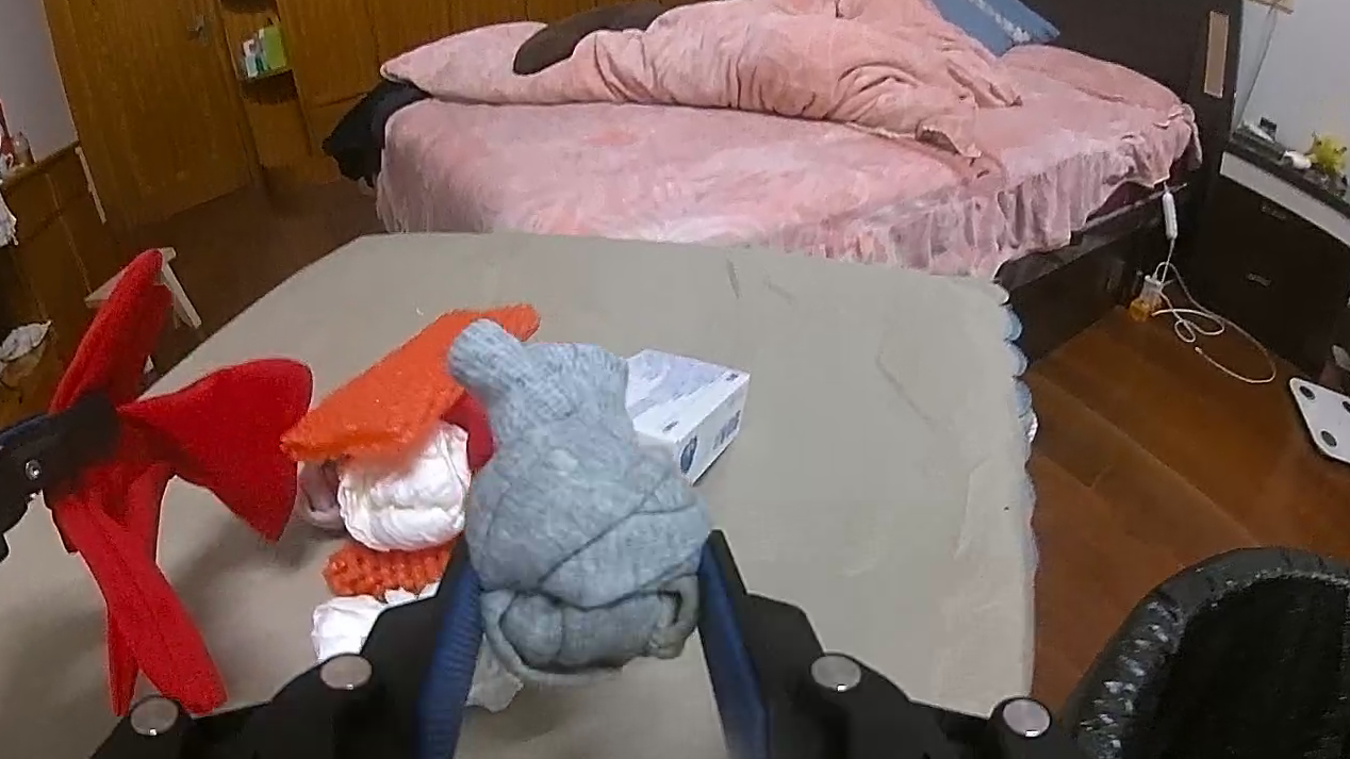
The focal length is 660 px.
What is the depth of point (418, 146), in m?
1.193
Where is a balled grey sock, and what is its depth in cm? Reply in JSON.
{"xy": [586, 528], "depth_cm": 9.7}
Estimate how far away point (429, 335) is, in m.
0.303
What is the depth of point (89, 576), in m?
0.274
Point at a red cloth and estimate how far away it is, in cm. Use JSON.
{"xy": [213, 431], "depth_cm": 19.8}
